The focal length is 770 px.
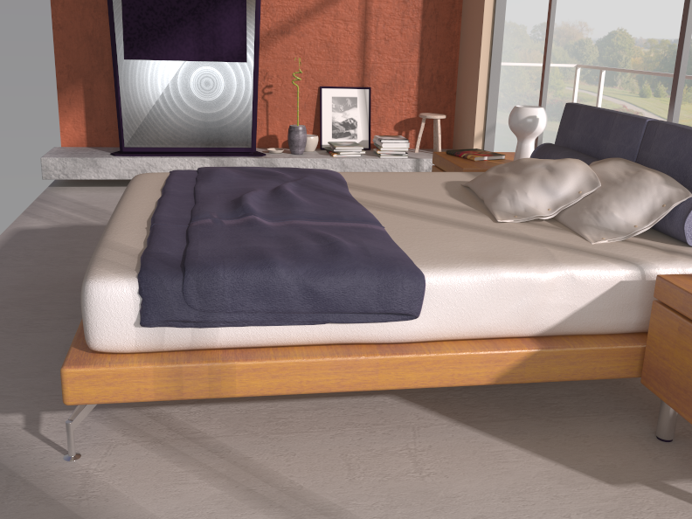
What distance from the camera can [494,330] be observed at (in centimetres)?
259

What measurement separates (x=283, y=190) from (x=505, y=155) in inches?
82.4

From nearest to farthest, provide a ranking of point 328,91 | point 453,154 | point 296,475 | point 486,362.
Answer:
point 296,475
point 486,362
point 453,154
point 328,91

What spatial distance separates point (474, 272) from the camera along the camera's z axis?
2.53 metres

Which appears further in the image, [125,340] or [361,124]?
[361,124]

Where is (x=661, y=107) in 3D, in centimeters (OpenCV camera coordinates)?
(874, -420, 2147)

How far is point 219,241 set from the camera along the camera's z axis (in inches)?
103

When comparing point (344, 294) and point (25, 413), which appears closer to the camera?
point (344, 294)

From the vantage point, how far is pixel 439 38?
273 inches

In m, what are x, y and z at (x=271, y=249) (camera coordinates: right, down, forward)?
(-0.24, -0.03, 2.53)

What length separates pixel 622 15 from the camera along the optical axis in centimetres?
2143

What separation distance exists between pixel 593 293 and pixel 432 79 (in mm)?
4751

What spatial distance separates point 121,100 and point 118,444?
427 centimetres

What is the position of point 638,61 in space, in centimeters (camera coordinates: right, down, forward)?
(810, -549, 2150)

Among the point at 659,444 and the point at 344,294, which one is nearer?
the point at 344,294

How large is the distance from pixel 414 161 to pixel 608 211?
3717mm

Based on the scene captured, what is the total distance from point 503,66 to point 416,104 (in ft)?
57.1

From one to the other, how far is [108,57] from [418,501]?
537 cm

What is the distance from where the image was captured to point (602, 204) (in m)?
3.03

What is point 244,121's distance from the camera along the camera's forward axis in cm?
639

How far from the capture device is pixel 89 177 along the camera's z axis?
244 inches

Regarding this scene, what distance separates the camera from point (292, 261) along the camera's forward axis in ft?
7.98

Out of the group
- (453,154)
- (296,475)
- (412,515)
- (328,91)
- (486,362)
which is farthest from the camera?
(328,91)
